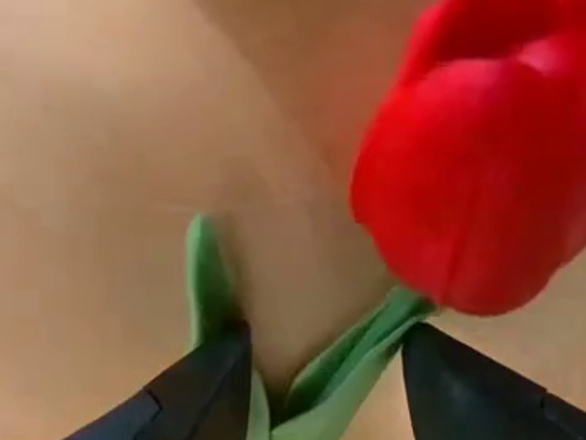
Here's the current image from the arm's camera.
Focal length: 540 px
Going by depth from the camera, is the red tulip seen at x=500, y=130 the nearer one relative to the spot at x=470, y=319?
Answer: yes
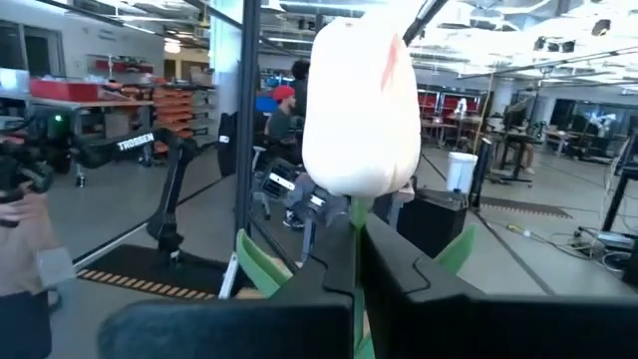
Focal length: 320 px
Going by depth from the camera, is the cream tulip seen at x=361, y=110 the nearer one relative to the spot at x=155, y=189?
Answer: yes
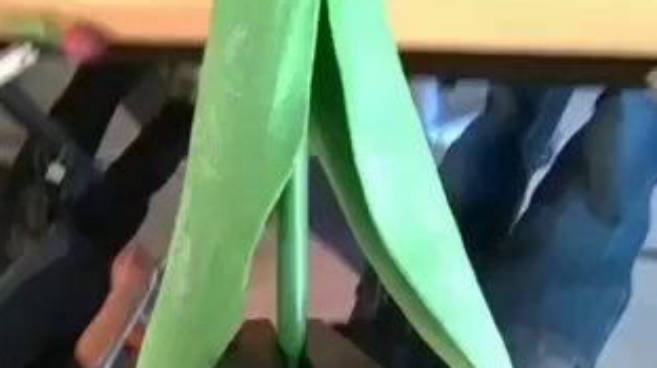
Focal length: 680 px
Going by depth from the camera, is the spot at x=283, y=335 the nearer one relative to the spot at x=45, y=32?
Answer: yes
